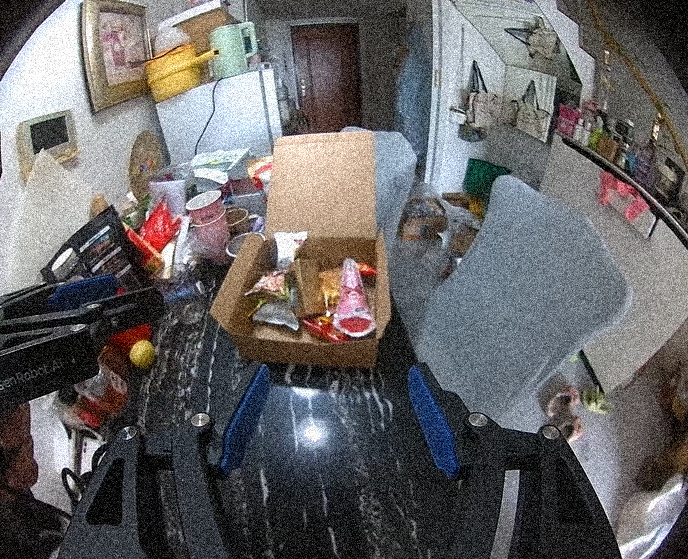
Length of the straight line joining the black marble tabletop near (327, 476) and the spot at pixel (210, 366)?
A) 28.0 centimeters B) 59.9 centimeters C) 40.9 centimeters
A
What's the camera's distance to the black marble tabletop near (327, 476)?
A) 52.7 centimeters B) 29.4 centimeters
B
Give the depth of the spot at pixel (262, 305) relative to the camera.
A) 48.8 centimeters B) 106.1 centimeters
A
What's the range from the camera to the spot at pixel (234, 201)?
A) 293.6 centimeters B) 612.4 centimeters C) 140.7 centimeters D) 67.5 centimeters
D
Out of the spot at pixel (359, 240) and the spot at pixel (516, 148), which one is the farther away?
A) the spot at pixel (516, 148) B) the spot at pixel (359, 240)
A
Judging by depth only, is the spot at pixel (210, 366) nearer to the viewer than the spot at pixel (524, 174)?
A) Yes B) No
A
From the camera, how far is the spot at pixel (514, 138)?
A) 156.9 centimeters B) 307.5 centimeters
A
